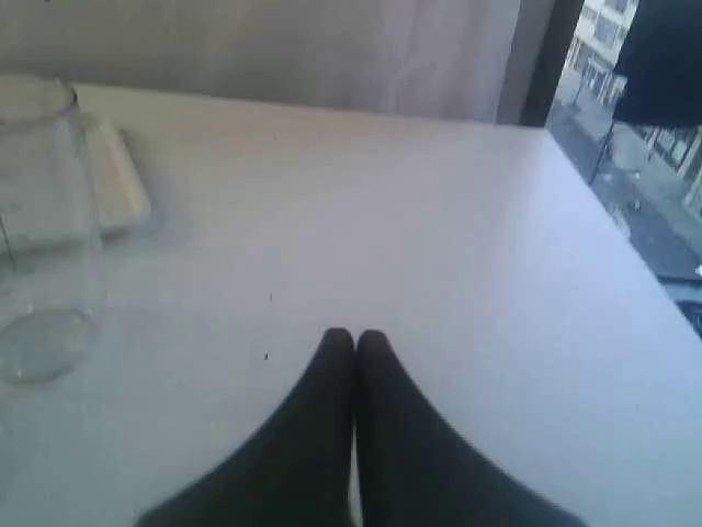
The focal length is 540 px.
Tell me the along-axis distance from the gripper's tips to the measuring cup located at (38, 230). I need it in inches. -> 6.2in.
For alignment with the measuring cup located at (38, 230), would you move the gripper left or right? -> Left.
